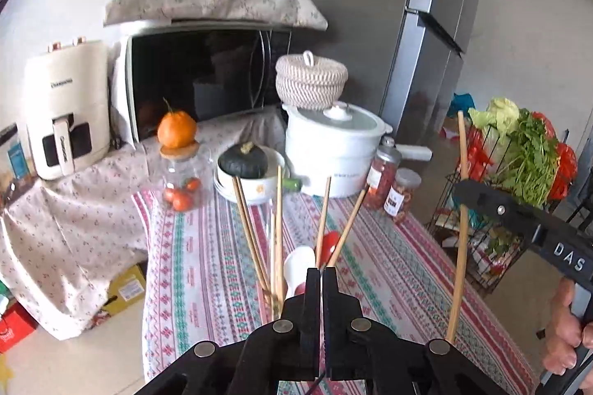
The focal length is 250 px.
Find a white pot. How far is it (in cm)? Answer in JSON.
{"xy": [336, 142], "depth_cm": 50.5}
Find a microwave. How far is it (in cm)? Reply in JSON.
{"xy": [208, 69], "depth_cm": 49.7}
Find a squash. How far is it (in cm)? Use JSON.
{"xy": [245, 160], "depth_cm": 49.6}
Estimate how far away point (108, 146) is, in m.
0.445
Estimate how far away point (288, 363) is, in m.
0.067
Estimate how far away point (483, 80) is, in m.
2.339
